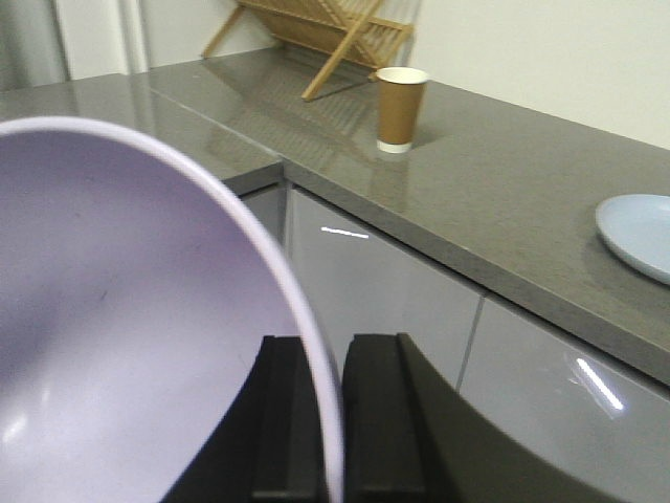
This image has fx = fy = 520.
Measured from the camera, the surface at x=467, y=46 is 50.1 inches away.
The real-world distance between the surface at x=445, y=297 and the surface at x=467, y=46 is approximately 30.2 inches.
Looking through the camera, the surface at x=162, y=73 is about 50.5 inches away.
The distance between the lens and the surface at x=586, y=95 is 44.2 inches.
From the viewpoint of this photo, the surface at x=394, y=192 is 32.3 inches away.
From the viewpoint of this photo, the surface at x=445, y=297 is 30.1 inches away.
The surface at x=251, y=99 lies at roughly 45.7 inches from the camera.
Measured from the camera, the surface at x=81, y=110 is 41.6 inches away.
